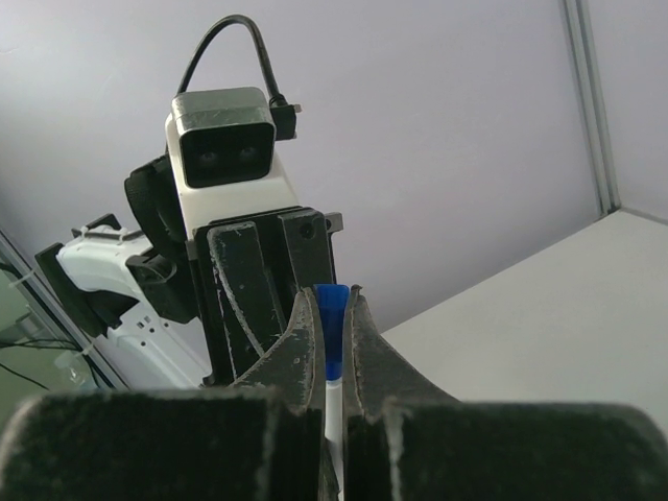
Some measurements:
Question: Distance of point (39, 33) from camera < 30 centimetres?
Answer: Nope.

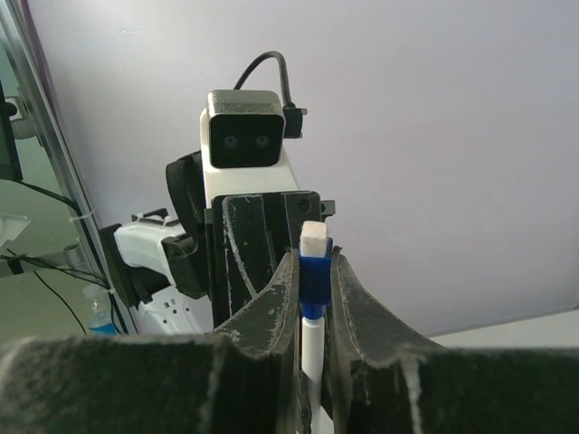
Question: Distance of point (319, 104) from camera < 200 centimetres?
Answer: Yep.

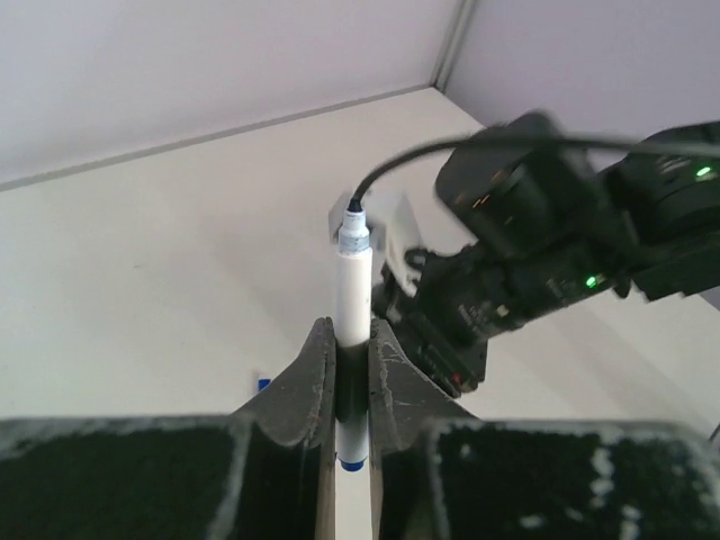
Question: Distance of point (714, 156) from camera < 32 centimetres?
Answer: Yep.

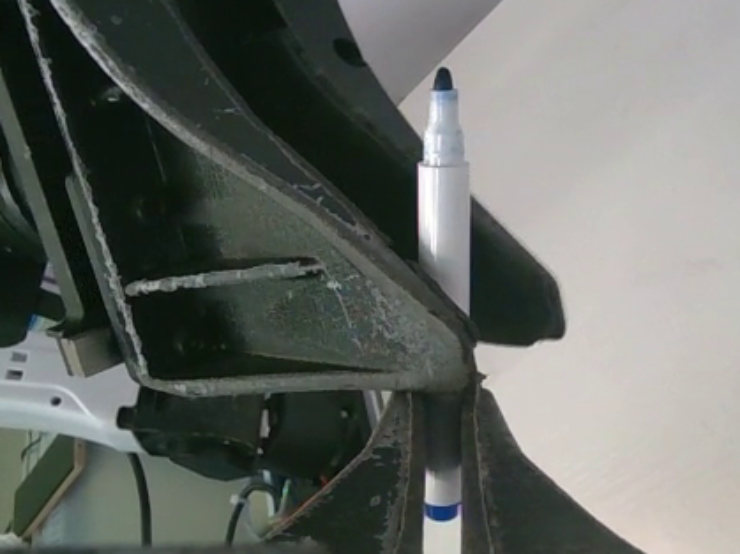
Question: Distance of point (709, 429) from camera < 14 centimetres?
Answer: Nope.

